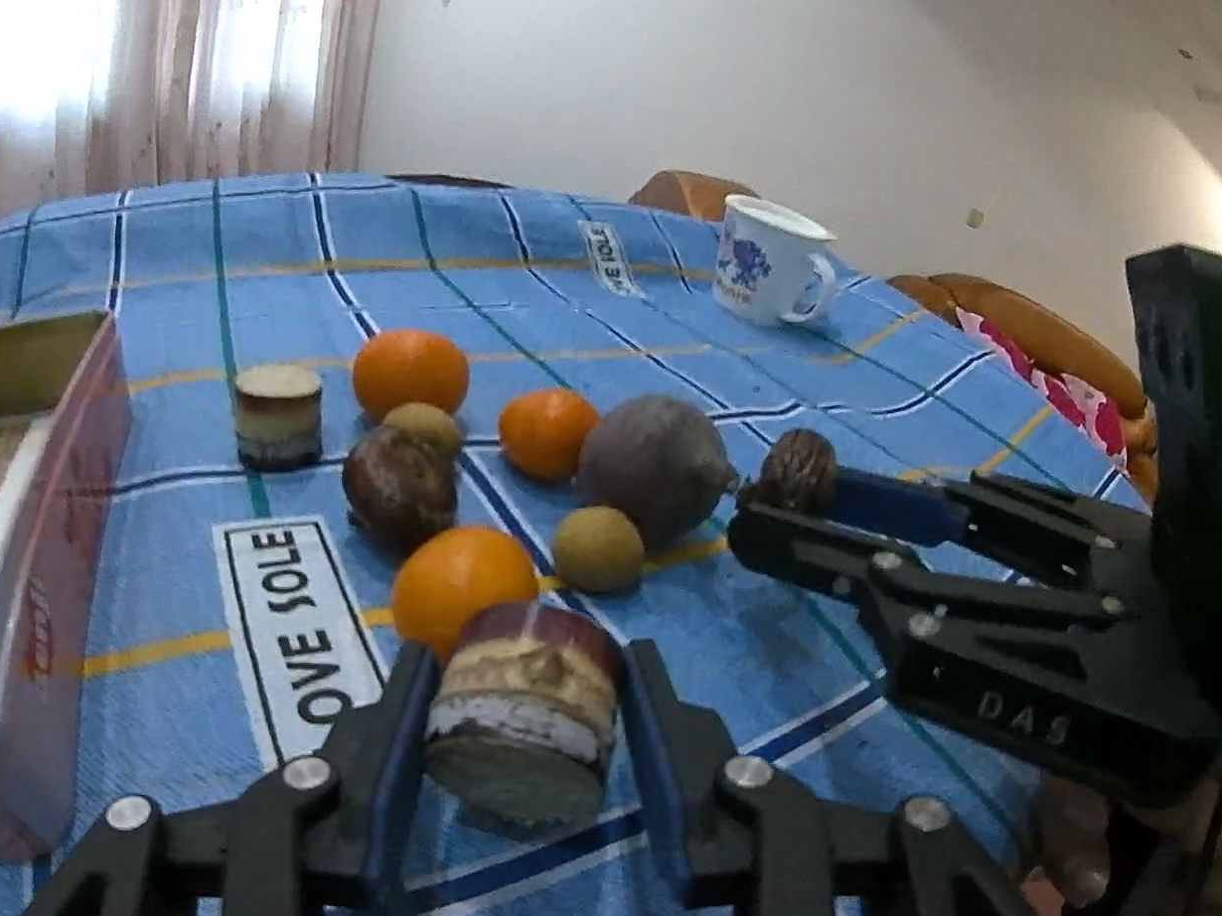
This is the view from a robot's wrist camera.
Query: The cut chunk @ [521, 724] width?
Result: To fit around the cut chunk @ [521, 724], the fingers should spread 3.1 cm.
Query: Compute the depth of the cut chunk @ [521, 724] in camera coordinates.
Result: From the viewpoint of this photo, the cut chunk @ [521, 724] is 8.9 cm away.
